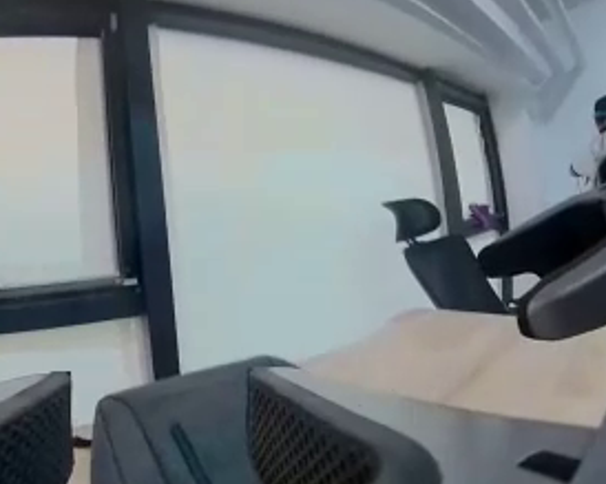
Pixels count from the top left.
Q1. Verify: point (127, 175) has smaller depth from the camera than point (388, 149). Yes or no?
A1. yes

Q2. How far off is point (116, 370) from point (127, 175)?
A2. 0.52m

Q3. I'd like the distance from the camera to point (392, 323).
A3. 0.96m

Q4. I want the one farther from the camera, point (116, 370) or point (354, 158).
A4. point (354, 158)

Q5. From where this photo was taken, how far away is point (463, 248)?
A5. 1.46m

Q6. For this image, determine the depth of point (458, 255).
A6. 1.41m

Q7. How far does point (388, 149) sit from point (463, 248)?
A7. 0.52m

